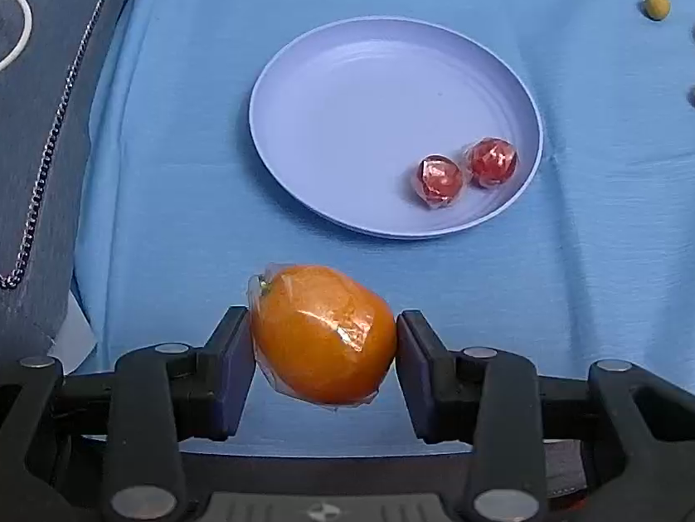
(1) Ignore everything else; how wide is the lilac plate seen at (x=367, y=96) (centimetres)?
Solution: about 20.0 cm
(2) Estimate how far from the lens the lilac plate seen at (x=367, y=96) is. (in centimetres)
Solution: about 44.5 cm
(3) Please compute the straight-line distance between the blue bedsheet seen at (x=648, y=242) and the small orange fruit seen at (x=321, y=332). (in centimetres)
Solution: about 32.4 cm
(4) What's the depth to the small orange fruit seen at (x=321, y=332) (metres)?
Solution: about 0.130 m
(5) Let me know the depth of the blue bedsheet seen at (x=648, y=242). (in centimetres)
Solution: about 37.2 cm
